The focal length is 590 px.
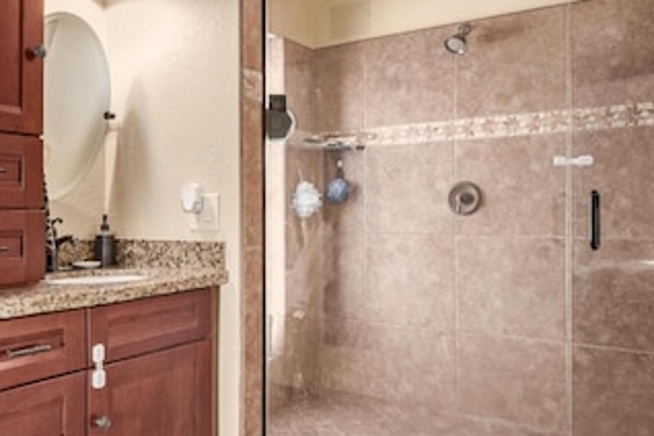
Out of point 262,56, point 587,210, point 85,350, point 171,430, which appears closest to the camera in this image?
point 85,350

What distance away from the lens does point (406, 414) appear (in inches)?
117

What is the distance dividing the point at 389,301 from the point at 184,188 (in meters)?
1.41

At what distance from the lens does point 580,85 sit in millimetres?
2972

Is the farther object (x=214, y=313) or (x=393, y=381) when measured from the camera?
(x=393, y=381)

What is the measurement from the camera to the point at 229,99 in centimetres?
202

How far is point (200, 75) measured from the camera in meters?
2.08

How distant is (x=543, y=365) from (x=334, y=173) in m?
1.36

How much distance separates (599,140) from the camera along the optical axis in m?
2.91

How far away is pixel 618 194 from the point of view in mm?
2914

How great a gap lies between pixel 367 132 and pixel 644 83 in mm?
1211

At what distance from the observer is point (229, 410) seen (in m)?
2.03

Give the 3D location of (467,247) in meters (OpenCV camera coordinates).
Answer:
(0.67, 0.15, 3.12)

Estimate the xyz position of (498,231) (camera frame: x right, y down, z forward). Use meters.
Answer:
(0.81, 0.06, 3.09)

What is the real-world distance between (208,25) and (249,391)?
4.32ft

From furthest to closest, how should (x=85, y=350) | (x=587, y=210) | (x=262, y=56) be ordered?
(x=587, y=210) > (x=262, y=56) > (x=85, y=350)

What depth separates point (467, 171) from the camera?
10.1 ft

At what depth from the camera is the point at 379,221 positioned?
3.01 m

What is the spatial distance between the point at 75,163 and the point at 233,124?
27.0 inches

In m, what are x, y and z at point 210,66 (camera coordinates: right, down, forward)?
(-0.43, -0.54, 2.05)

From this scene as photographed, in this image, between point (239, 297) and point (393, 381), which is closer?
point (239, 297)

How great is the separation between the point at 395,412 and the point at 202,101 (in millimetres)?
1809

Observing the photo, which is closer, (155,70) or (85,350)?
(85,350)
